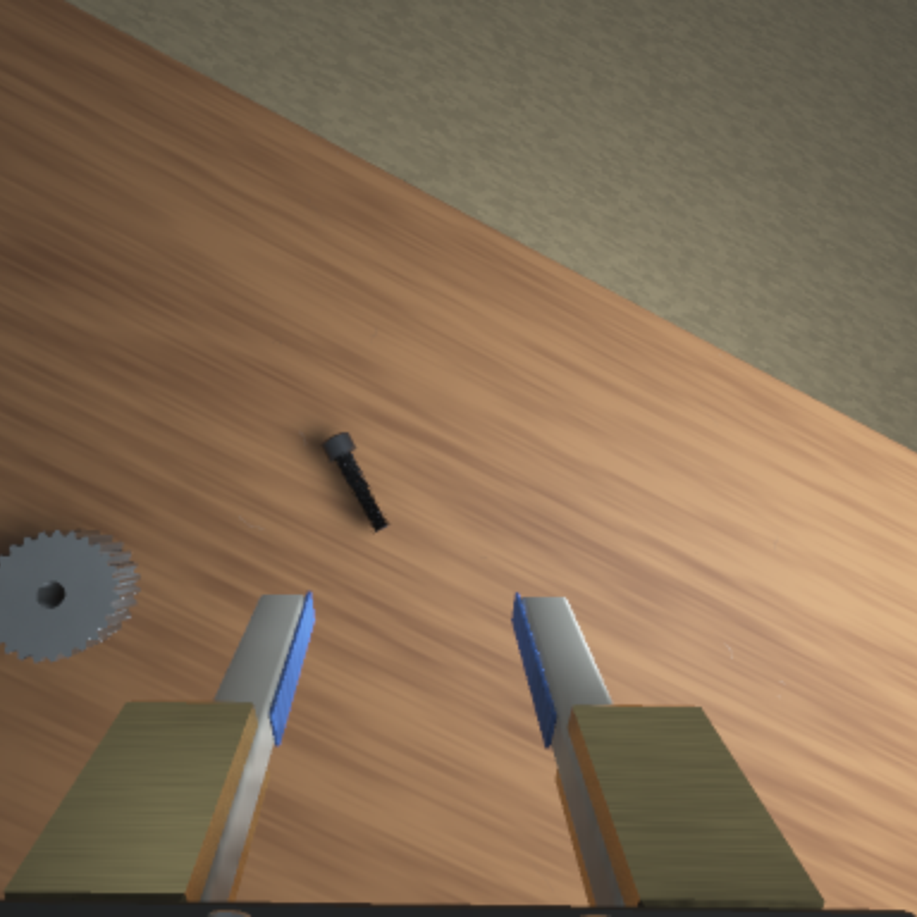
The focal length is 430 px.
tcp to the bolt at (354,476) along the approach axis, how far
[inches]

Roughly 4.1 in.

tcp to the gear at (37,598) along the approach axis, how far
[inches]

Roughly 2.3 in.

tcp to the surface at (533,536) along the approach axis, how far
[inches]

Roughly 4.3 in.

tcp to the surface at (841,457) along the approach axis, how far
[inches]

Roughly 6.0 in.

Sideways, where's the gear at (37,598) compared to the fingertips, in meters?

0.157 m to the left.

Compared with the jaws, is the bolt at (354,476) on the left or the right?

Left.

